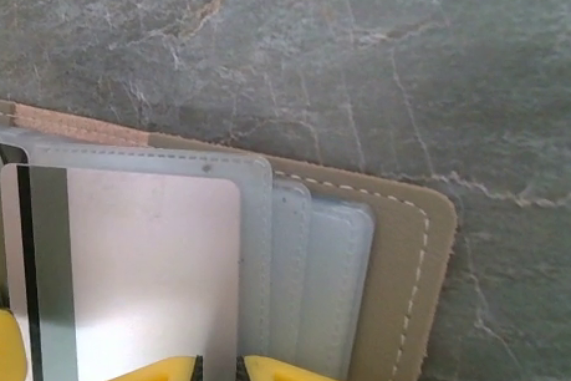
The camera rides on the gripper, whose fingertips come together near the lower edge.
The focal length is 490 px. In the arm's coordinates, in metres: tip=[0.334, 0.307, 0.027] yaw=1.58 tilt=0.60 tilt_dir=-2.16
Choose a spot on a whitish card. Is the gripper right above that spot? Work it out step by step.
Whitish card: at (147, 273)
Spot straight below the gripper: (225, 373)
Gap right in the picture ≈ -0.017 m
Gap up in the picture ≈ 0.019 m
Picture right, in the arm's axes = (cos(yaw), sin(yaw)) = (cos(1.58), sin(1.58)) = (-0.009, 1.000)
Picture up, in the arm's axes = (-sin(yaw), cos(yaw)) = (-1.000, -0.009)
Move = gap right × picture right + gap up × picture up = -0.017 × (-0.009, 1.000) + 0.019 × (-1.000, -0.009) = (-0.019, -0.017) m
New position = tip + move = (0.334, 0.307) + (-0.019, -0.017) = (0.315, 0.290) m
Distance to move = √((-0.019)² + (-0.017)²) = 0.025 m
Lined up (within 0.02 m)? 0.025 ≥ 0.02, so no
